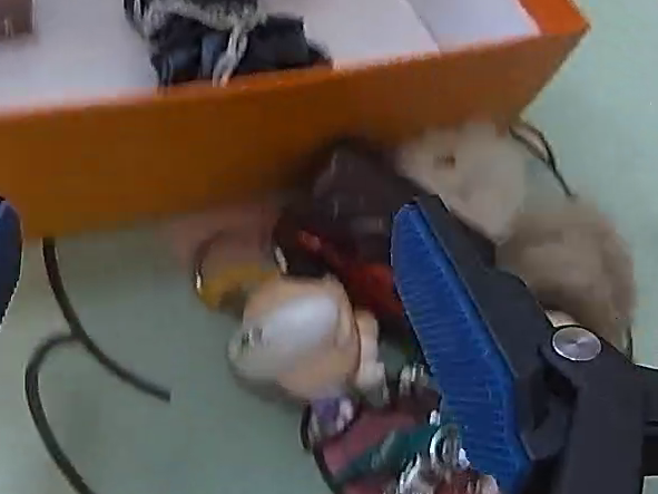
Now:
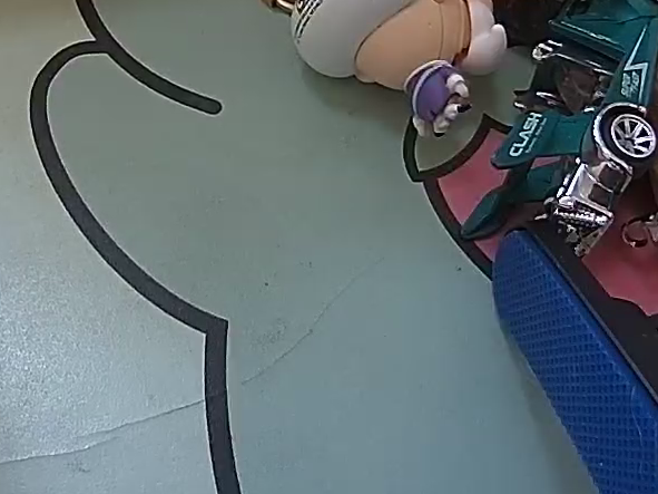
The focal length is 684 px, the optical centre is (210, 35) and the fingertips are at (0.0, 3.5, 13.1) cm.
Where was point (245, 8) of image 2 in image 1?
[189, 310]
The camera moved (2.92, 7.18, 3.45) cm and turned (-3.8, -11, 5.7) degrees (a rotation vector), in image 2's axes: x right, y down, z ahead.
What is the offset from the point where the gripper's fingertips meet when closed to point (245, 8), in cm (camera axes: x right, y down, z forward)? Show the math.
Same point in image 1: (189, 310)
Lens distortion: too large to triangulate
Depth ≈ 15.6 cm
Right of the camera = (x - centre x) * depth / focal length = (245 - 210) * 15.6 / 684 = 0.8 cm
Down from the camera = (y - centre y) * depth / focal length = (8 - 35) * 15.6 / 684 = -0.6 cm
Offset = (right, down, depth) - fingertips = (0.8, -0.6, 15.6) - (0.0, 3.5, 13.1) = (0.8, -4.1, 2.5) cm
Is that point where the fingertips would close? no
